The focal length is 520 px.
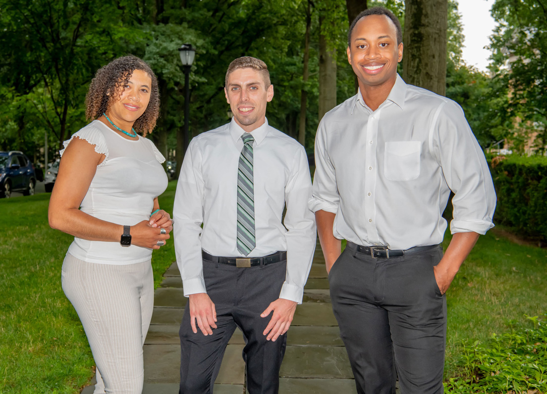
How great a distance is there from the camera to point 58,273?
25.1 feet

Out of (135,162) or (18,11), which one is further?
(18,11)

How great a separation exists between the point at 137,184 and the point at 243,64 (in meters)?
0.88

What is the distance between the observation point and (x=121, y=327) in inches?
103

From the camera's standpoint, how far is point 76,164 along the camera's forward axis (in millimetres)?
2531

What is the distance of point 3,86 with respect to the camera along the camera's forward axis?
20.8 m

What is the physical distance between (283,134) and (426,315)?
1274 mm

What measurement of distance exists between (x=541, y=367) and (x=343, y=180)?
2379 millimetres

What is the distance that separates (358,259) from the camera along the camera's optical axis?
110 inches

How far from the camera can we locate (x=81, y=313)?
104 inches

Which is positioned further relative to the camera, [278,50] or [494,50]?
[278,50]

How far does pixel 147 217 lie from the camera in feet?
9.32

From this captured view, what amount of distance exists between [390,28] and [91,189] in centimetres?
176

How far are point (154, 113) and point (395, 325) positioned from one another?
1.89 metres

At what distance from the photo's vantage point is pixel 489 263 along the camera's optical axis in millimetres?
8898

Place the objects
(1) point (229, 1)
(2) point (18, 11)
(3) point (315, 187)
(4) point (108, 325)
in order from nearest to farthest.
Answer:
(4) point (108, 325)
(3) point (315, 187)
(2) point (18, 11)
(1) point (229, 1)

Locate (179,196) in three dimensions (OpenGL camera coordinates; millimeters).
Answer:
(-524, 4, -2898)

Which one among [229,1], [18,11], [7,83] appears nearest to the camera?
[18,11]

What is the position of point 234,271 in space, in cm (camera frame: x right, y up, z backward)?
(-22, -41, -285)

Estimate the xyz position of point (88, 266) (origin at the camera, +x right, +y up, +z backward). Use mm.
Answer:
(-927, -347, -2619)

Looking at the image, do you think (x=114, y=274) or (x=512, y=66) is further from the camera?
(x=512, y=66)

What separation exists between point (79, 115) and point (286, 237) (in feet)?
72.4

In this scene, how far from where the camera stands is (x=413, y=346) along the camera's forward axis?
2.65 m
